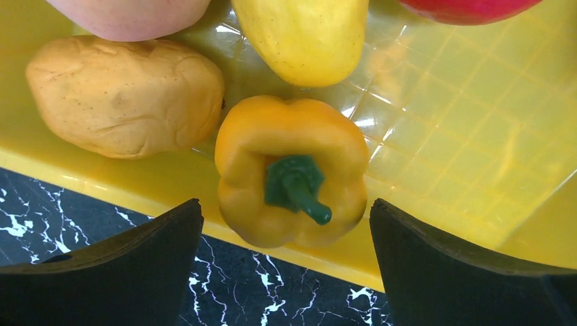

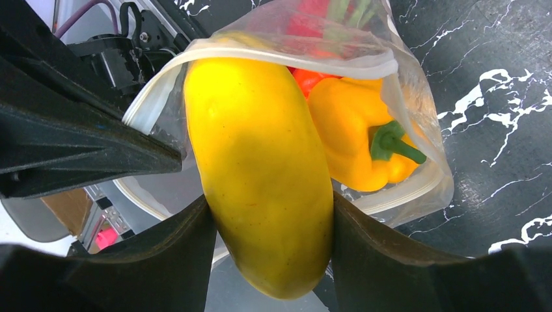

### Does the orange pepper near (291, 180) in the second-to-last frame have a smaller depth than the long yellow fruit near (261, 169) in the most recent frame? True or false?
False

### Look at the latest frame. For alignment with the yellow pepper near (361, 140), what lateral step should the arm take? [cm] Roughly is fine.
5 cm to the right

